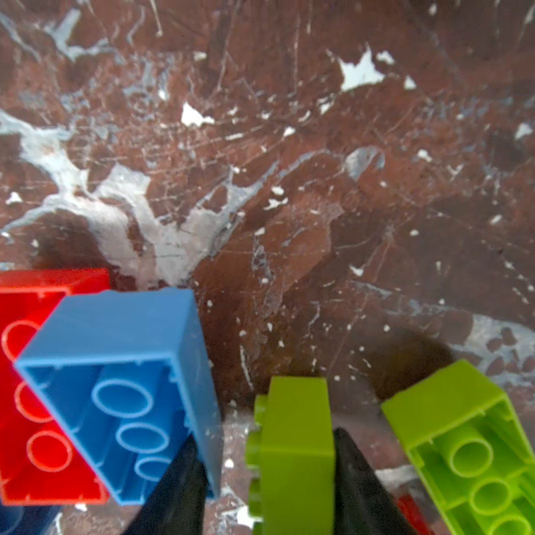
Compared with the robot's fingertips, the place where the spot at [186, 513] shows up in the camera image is lower.
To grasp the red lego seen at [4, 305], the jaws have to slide left.
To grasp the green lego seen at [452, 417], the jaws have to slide right.
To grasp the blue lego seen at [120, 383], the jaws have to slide left.
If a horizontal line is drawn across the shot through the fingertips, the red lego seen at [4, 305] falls above it.
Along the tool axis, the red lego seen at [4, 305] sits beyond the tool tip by 1.0 cm.
